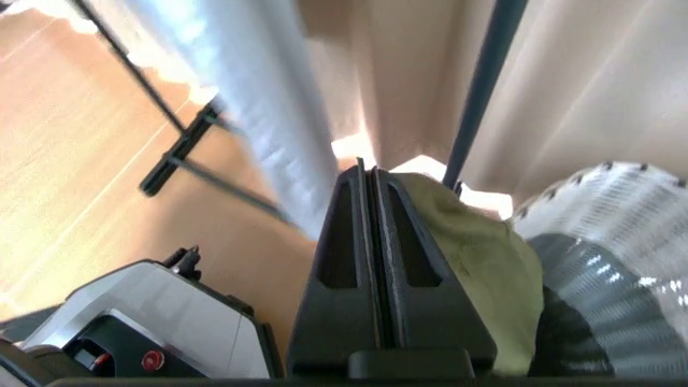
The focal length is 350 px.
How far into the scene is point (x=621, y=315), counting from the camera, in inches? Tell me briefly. From the viewpoint of this photo, point (x=621, y=315) is 17.9 in away.
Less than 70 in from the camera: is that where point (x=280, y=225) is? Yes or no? yes
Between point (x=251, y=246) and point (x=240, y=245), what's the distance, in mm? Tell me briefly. The real-world distance between point (x=251, y=246) and point (x=240, y=245) is approximately 26 mm.
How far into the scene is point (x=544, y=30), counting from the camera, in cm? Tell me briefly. The depth of point (x=544, y=30) is 40.0 cm.
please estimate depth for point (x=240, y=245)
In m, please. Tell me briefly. In camera coordinates, point (x=240, y=245) has a depth of 0.798 m.
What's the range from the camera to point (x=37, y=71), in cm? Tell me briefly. Measured from the camera, point (x=37, y=71) is 116.8 cm away.
